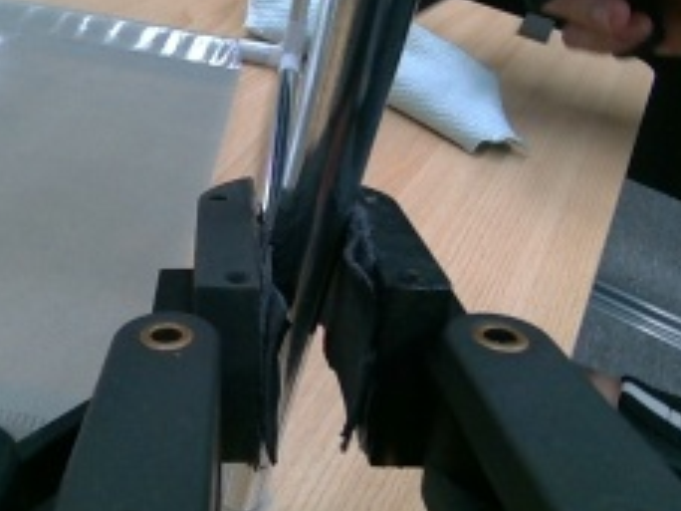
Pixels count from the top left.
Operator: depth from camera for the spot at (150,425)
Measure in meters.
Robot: ~0.059 m
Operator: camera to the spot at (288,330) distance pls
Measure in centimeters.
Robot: ~9.6 cm
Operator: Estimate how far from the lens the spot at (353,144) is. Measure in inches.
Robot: ~3.2 in
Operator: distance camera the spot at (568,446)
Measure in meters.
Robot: ~0.063 m
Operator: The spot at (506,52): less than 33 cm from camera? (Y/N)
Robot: N
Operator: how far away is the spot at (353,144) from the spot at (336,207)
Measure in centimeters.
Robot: ~0.9 cm
